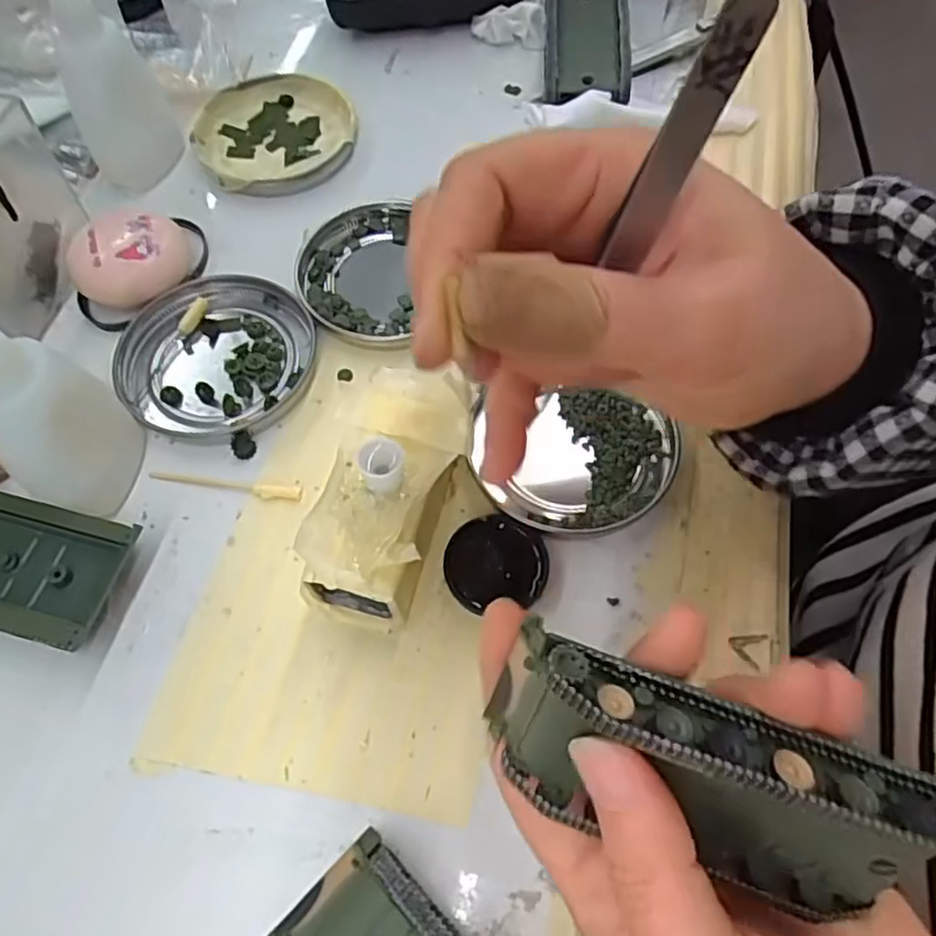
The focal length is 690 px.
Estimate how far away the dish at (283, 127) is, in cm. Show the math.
Endpoints: (190, 134), (357, 134)
True span: about 8.4 cm
Span in the image = 357 - 190 = 167 px
Depth = focal length * true span / span in the image = 690 * 8.4 / 167 = 34.7 cm
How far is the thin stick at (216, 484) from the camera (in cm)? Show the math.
Endpoints: (151, 478), (302, 493)
True span: about 5.7 cm
Span in the image = sqrt((302 - 151)^2 + (493 - 478)^2) = 152 px
Depth = focal length * true span / span in the image = 690 * 5.7 / 152 = 25.9 cm
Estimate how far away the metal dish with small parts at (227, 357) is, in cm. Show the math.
Endpoints: (113, 354), (317, 354)
True span: about 8.4 cm
Span in the image = 317 - 113 = 204 px
Depth = focal length * true span / span in the image = 690 * 8.4 / 204 = 28.4 cm
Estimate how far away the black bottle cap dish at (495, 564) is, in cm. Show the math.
Endpoints: (442, 564), (549, 564)
True span: about 3.8 cm
Span in the image = 549 - 442 = 107 px
Depth = focal length * true span / span in the image = 690 * 3.8 / 107 = 24.5 cm
